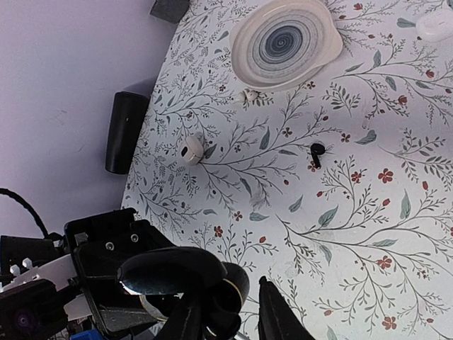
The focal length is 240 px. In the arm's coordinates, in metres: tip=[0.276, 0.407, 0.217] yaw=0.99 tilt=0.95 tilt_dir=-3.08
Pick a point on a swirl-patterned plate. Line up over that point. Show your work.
Swirl-patterned plate: at (290, 38)
Going straight down, the gripper lands at: (230, 292)
Gap right in the image ≈ -0.028 m (as if seen from straight overhead; perspective puts the point's pixel right of the landing spot)
Gap up in the image ≈ 0.308 m
Image right, in the arm's axes = (cos(yaw), sin(yaw)) = (cos(0.99), sin(0.99)) = (0.549, 0.836)
Image up, in the arm's axes = (-sin(yaw), cos(yaw)) = (-0.836, 0.549)
Move = gap right × image right + gap up × image up = -0.028 × (0.549, 0.836) + 0.308 × (-0.836, 0.549) = (-0.273, 0.146) m
New position = tip + move = (0.276, 0.407) + (-0.273, 0.146) = (0.003, 0.553) m
Distance to move = √((-0.273)² + 0.146²) = 0.310 m
Lined up before the move (within 0.02 m)? 0.310 ≥ 0.02, so no
